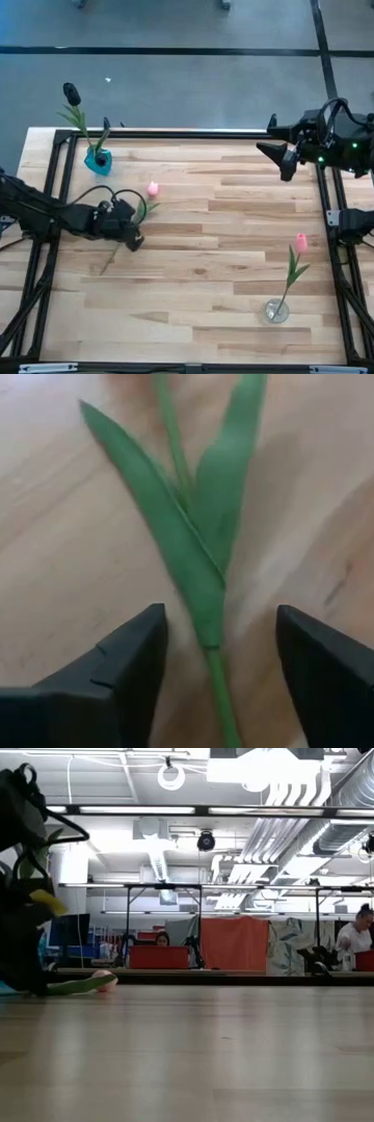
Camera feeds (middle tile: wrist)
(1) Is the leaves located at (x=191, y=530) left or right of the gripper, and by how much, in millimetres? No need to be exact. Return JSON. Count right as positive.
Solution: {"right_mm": -11}
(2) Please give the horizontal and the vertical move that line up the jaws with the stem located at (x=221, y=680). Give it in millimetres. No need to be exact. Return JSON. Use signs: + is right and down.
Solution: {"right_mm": -2, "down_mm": 7}
